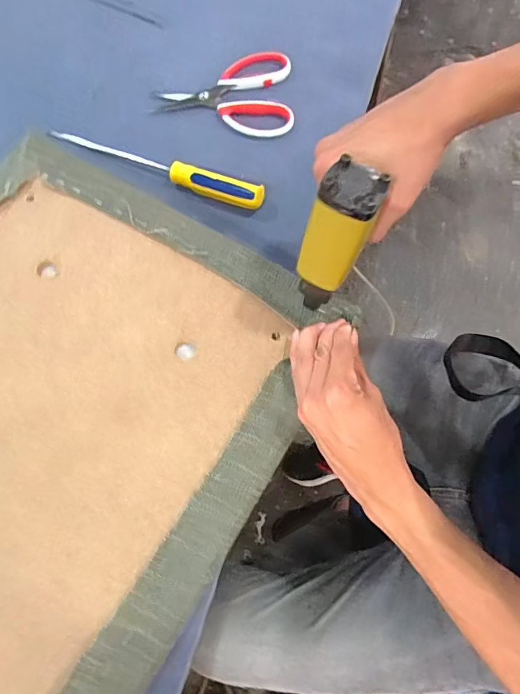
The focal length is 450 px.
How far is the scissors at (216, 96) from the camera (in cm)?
57.0
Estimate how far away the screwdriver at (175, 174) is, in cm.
52.6
